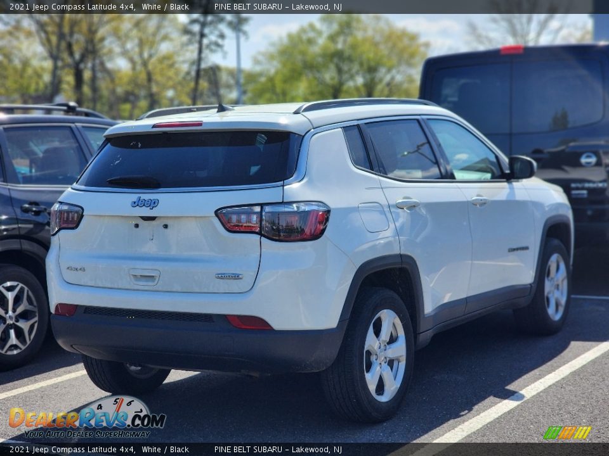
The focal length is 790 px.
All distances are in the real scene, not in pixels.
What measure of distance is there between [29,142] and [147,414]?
9.08ft

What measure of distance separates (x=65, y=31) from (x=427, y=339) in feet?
117

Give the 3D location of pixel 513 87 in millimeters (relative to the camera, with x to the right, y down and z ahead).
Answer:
(2198, -1478, 8320)

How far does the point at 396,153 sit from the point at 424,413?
5.12 ft

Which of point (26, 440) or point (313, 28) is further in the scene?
point (313, 28)

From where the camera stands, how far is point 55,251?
4.43m

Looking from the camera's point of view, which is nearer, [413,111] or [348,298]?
[348,298]

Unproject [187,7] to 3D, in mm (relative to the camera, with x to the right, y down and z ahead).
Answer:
(-6338, -11972, 42844)

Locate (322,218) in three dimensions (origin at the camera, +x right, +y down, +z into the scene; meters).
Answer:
(0.09, -0.05, 3.94)

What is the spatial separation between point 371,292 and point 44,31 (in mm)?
35063

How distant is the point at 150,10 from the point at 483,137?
38137 millimetres

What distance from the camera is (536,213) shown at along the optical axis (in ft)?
20.2

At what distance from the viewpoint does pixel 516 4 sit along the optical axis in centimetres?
5088

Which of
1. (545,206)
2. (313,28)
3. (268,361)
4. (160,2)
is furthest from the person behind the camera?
(313,28)

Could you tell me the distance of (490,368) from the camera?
219 inches

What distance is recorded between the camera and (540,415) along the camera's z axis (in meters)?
4.50

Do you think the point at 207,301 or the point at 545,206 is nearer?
the point at 207,301

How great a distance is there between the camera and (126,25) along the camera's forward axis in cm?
4319

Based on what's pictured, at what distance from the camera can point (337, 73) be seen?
70000 millimetres

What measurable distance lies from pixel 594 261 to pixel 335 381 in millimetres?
7444

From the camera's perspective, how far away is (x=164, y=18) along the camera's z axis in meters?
45.9

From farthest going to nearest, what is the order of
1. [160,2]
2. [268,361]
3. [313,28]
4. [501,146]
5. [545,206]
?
[313,28], [160,2], [501,146], [545,206], [268,361]

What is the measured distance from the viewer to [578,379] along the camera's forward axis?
17.0 ft
